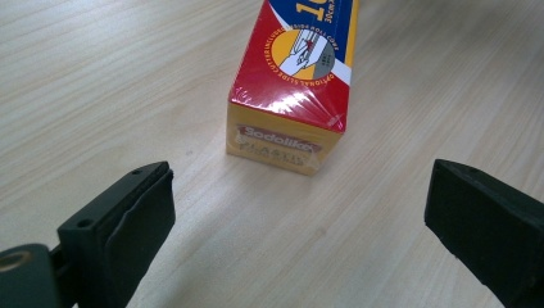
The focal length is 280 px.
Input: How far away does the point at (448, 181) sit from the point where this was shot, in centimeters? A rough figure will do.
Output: 8
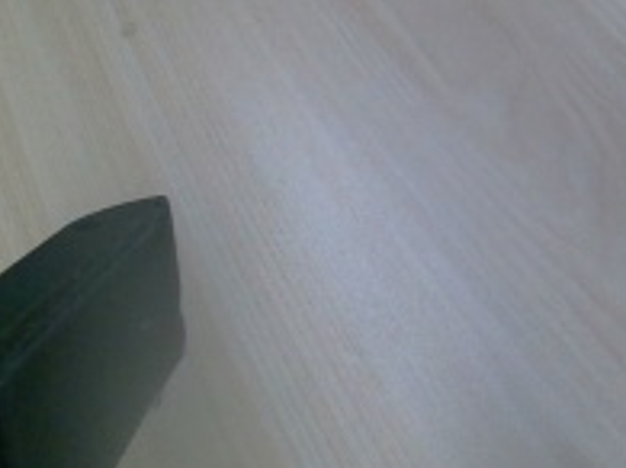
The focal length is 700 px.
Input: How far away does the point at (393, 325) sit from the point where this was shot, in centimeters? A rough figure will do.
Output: 18
